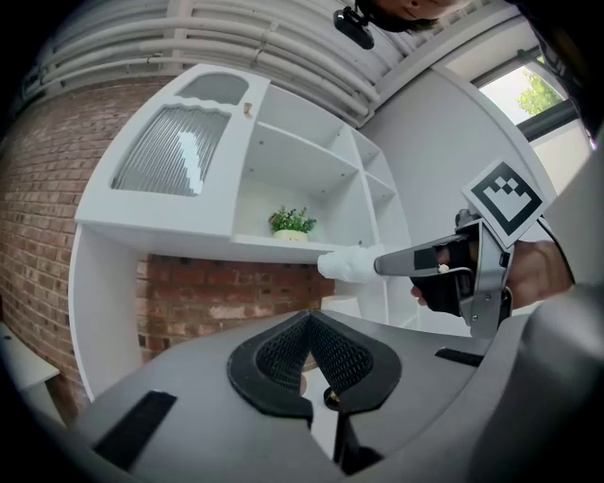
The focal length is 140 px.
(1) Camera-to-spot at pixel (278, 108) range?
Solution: 0.480 metres
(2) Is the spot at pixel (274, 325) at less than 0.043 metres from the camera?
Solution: no
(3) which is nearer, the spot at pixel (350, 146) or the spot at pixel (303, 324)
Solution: the spot at pixel (303, 324)
